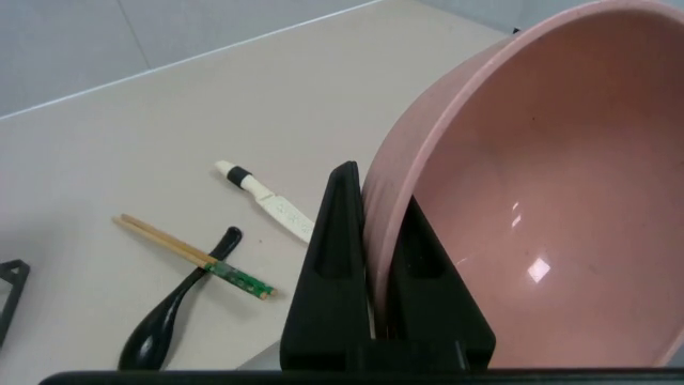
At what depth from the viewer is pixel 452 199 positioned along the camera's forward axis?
149 millimetres

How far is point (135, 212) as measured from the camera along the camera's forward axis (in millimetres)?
413

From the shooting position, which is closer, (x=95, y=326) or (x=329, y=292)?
(x=329, y=292)

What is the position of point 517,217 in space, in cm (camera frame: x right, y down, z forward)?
(8.0, 1.0, 16.2)

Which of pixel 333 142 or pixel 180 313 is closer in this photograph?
pixel 180 313

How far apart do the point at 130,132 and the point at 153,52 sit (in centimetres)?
19.3

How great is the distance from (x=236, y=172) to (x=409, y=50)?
0.458 metres

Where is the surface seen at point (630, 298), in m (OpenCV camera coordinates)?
(0.121, 0.043, 0.149)

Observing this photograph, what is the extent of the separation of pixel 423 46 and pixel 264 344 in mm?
637

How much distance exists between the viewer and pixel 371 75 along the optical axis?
631 millimetres

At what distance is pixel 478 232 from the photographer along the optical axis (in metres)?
0.159

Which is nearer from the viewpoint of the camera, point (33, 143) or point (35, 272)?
point (35, 272)

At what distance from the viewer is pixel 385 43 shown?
724 millimetres

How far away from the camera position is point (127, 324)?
1.048 ft

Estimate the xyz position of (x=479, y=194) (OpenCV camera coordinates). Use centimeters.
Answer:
(6.0, -0.1, 15.5)

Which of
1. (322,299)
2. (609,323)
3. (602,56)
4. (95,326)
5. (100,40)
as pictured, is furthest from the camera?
(100,40)

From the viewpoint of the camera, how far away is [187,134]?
51.7 cm

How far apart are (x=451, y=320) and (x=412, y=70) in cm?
63.6

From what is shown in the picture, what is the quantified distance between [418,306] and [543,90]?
0.103m

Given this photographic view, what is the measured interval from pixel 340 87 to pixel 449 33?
12.44 inches

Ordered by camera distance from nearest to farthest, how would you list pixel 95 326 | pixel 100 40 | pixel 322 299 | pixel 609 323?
pixel 322 299, pixel 609 323, pixel 95 326, pixel 100 40

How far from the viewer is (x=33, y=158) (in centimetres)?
48.4

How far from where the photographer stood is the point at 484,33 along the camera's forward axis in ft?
2.439
